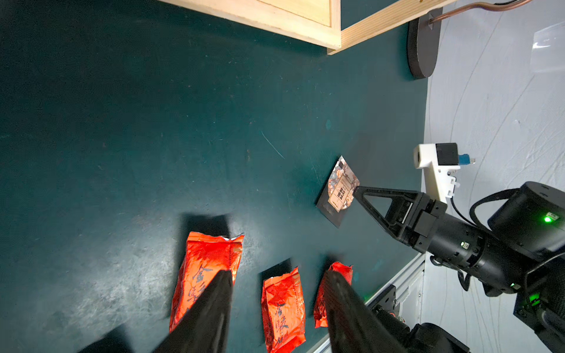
Operator: sideways move needed to align with the red sachet at (281, 298)?
Robot: Right 0.1 inches.
Operator: How much do the fingers need to go left or right to get in line with the red tea bag at (320, 320)?
1) left 2.5 inches
2) right 2.5 inches
Robot: 2
Operator: By how much should the gripper move forward to bring its tips level with the red sachet at (281, 298)?
1) 3.5 inches
2) 6.6 inches
3) 12.4 inches
4) 1.9 inches
Robot: 1
Operator: If the gripper moves 2 inches in the direction it points, is it still short of the red tea bag at (320, 320), or not?
1) No
2) Yes
Robot: 2
